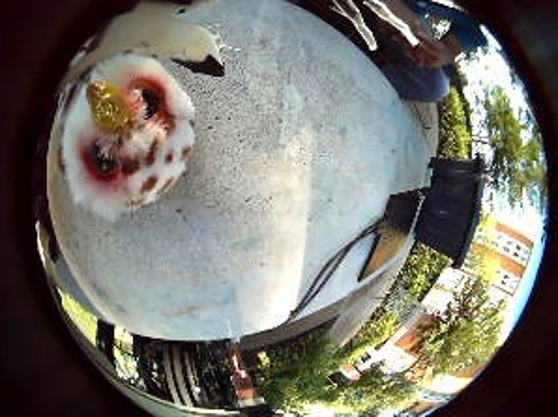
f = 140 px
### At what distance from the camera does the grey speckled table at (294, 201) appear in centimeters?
roughly 15.9 centimetres

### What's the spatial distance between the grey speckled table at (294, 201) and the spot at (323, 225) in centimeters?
roughly 6.4 centimetres

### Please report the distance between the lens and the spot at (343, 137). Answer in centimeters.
roughly 16.1 centimetres

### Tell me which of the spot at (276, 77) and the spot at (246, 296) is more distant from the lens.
the spot at (246, 296)

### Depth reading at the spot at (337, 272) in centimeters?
roughly 26.8 centimetres

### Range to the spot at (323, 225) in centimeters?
roughly 19.2 centimetres

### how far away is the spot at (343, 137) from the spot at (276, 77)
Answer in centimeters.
roughly 11.4 centimetres

